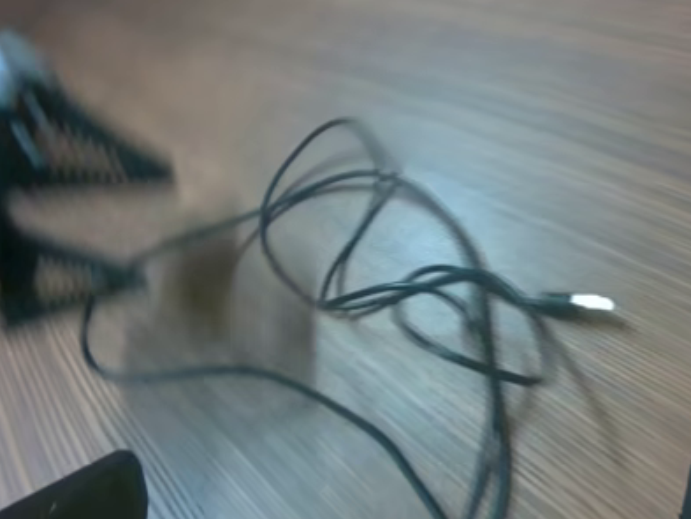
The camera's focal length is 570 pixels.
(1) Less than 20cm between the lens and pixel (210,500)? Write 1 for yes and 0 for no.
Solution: 0
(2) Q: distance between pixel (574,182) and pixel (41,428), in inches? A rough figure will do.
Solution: 15
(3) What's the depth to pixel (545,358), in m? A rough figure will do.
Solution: 0.24
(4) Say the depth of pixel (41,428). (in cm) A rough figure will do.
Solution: 41
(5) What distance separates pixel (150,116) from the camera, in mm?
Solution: 491
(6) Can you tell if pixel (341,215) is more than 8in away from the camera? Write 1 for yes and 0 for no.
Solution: 1
